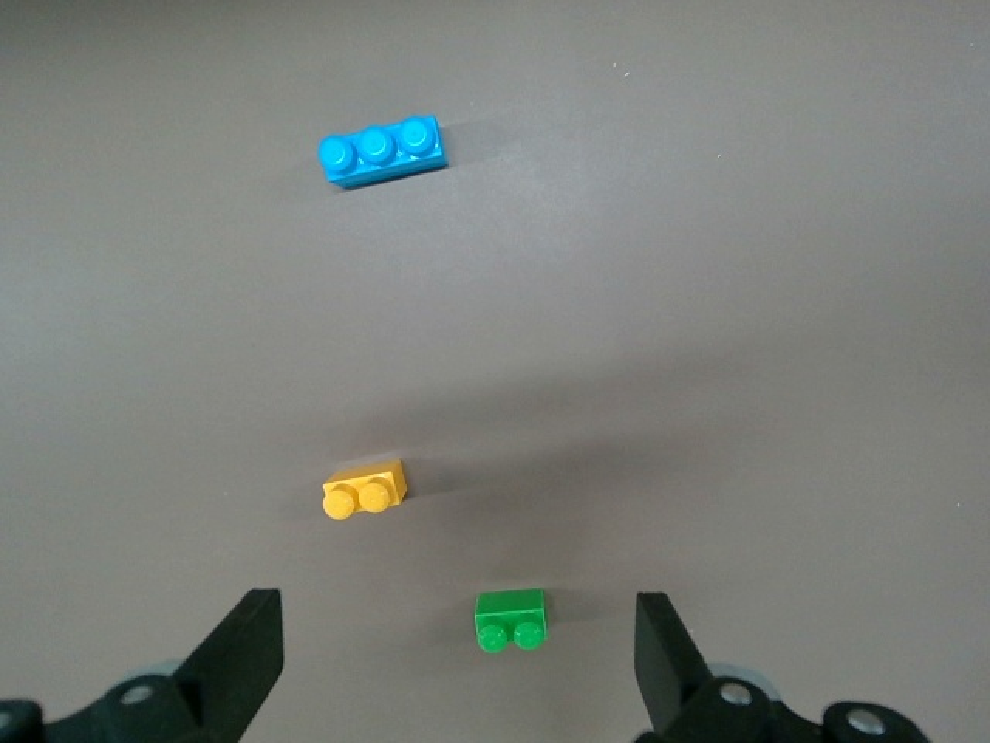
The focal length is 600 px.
If someone viewed this photo upside down, would the green two-stud brick at (511, 621) look higher than the yellow block at (365, 493) to them?
yes

Suppose a grasp at the current spot misses the yellow block at (365, 493). Seen from the camera, which side of the empty grasp is the yellow block at (365, 493) on, left or right?
left

